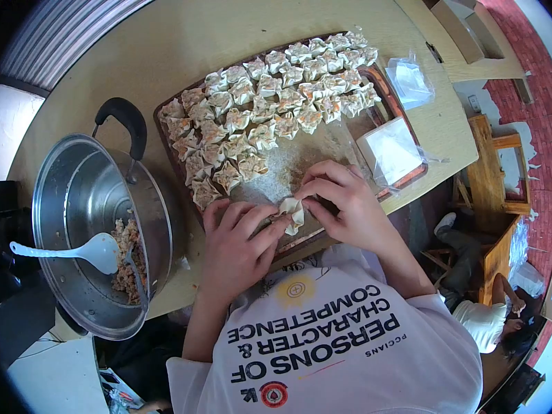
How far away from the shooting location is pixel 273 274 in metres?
0.325

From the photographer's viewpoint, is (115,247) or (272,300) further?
(115,247)

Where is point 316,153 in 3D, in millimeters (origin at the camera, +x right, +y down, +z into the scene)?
(57, -77, 290)

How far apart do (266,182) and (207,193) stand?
0.270 ft

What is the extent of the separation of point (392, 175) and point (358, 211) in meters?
0.097

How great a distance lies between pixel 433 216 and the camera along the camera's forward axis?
1355mm

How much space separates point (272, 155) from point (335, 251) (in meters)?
0.187

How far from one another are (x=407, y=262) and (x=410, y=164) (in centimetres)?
15.0

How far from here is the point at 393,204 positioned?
0.318m

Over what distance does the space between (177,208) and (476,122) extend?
1.670 m

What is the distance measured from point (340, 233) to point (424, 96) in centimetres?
33.0

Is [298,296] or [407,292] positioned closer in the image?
[298,296]

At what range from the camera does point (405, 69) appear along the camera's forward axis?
0.282 meters

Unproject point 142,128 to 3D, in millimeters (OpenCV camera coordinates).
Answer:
(-124, -72, 157)

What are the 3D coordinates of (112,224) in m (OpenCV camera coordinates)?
(-0.295, 0.028, 0.293)

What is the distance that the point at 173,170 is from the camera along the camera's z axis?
0.929ft

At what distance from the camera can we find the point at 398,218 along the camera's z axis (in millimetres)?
1407

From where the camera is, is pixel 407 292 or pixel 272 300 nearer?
pixel 272 300

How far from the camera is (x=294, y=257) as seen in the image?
0.320m

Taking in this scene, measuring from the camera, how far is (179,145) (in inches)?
10.39

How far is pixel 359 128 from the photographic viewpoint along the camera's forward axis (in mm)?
289
